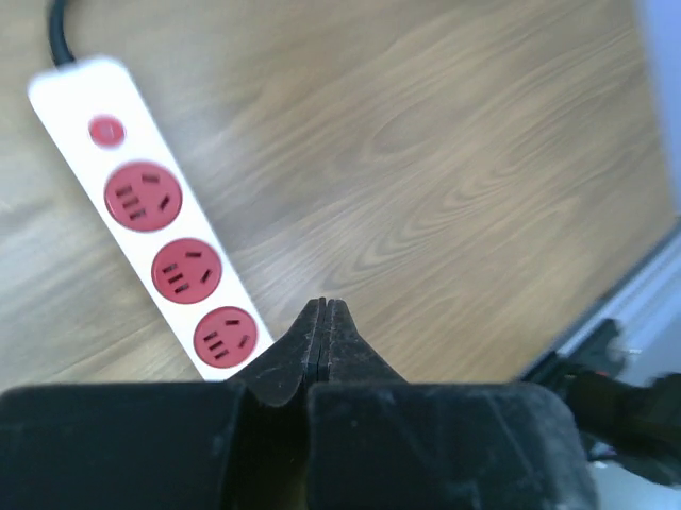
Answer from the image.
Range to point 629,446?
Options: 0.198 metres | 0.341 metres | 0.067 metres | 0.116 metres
0.341 metres
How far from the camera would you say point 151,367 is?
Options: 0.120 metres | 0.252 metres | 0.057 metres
0.252 metres
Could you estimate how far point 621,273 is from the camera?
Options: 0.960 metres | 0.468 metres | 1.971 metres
0.468 metres
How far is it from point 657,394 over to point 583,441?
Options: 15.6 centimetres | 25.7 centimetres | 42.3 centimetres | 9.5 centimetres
9.5 centimetres
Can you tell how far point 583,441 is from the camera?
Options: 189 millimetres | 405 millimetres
405 millimetres
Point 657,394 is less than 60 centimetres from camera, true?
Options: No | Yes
Yes
